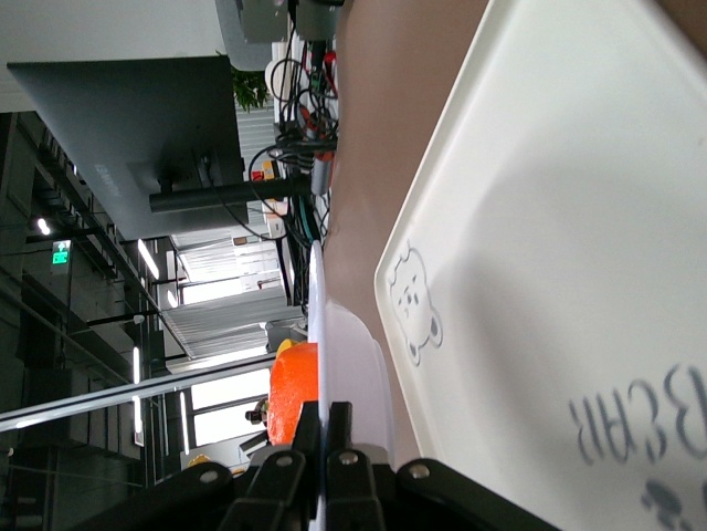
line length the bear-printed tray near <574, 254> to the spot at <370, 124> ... 309 mm
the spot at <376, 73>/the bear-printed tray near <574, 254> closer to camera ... The bear-printed tray near <574, 254>
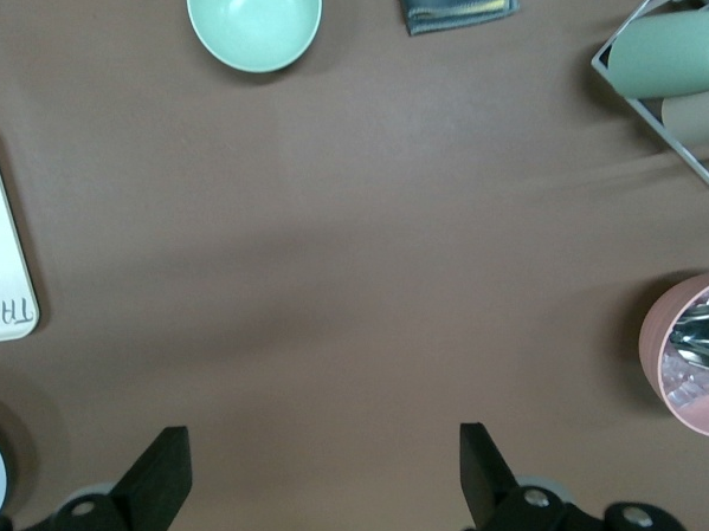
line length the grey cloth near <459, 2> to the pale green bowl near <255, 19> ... 226 mm
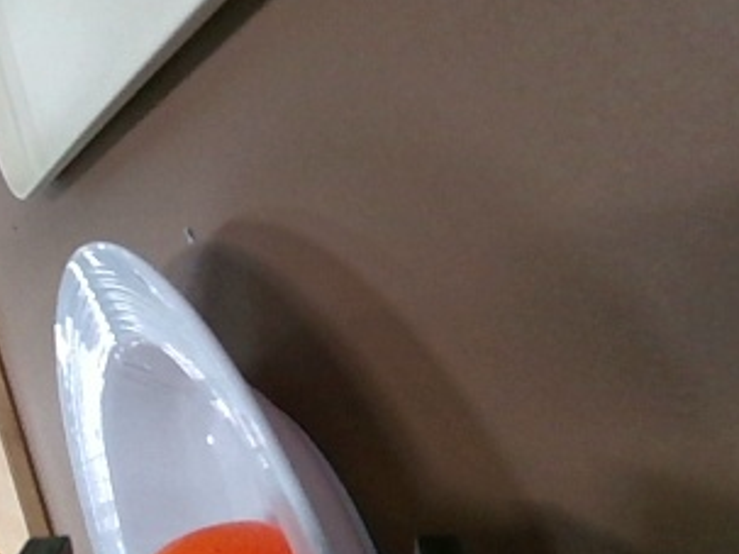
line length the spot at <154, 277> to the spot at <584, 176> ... 112 mm
